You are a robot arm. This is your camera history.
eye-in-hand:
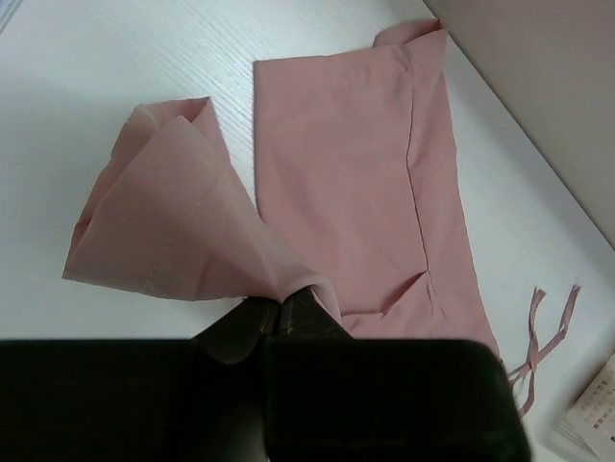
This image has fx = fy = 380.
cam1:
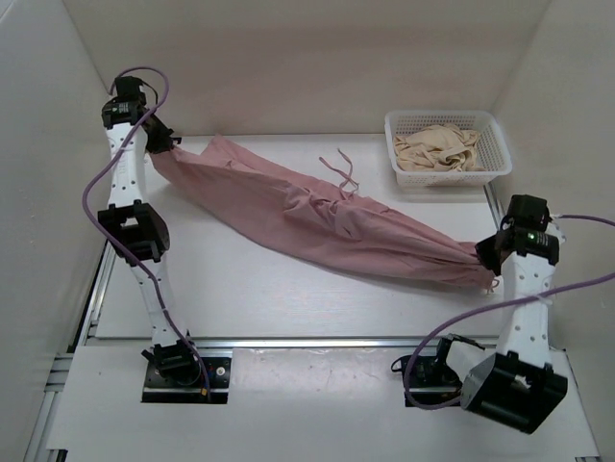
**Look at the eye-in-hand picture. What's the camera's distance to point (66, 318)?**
Roughly 308 millimetres.

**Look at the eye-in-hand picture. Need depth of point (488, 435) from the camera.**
Roughly 29 millimetres.

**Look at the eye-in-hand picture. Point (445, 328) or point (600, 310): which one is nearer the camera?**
Point (445, 328).

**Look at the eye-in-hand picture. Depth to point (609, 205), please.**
Roughly 430 millimetres.

